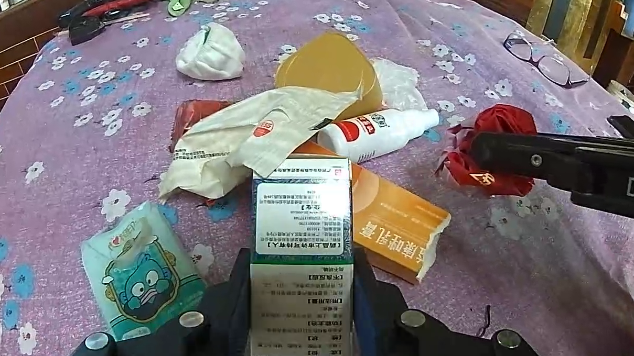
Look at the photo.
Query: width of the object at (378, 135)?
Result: approximately 0.030 meters
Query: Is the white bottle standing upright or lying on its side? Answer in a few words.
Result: Lying on its side
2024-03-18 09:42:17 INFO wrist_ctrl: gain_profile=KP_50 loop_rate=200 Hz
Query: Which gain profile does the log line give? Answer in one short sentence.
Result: The gain profile is KP_50.
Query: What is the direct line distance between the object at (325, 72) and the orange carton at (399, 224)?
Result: approximately 0.118 meters
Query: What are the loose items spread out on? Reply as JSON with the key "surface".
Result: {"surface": "purple cloth"}
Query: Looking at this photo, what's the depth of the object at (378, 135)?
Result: approximately 0.205 meters
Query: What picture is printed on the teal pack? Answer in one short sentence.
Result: It has a blue cartoon character printed on it.
